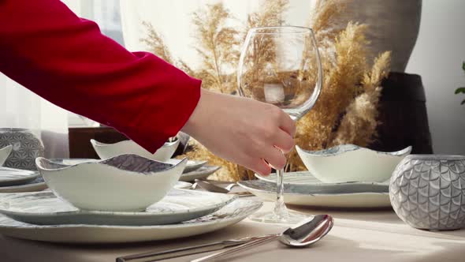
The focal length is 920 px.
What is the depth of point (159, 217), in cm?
93.0
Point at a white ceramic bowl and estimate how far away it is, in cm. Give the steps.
Location: (111, 181)
Endpoints: (46, 183), (176, 181)
Size in pixels = √((176 − 46)² + (183 − 181)²) = 130 px
Actual size ≈ 13.3 cm
Depth = focal length × actual size ÷ size in pixels = 920 × 13.3 ÷ 130 = 94.1 cm
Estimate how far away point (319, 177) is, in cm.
122.4
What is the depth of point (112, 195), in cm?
94.1
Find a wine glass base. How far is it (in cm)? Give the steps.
Location: (277, 218)
Endpoints: (248, 217), (310, 216)
Size in pixels = √((310 − 248)² + (217 − 216)²) = 62 px
Actual size ≈ 7.1 cm
Depth = focal length × actual size ÷ size in pixels = 920 × 7.1 ÷ 62 = 105.4 cm
